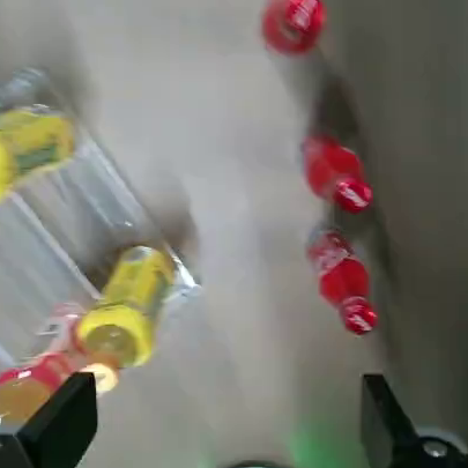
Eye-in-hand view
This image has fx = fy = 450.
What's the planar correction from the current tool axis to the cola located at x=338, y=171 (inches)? Right by 2.8 in, up by 3.0 in
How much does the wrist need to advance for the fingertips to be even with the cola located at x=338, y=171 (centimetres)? Approximately 22.4 cm
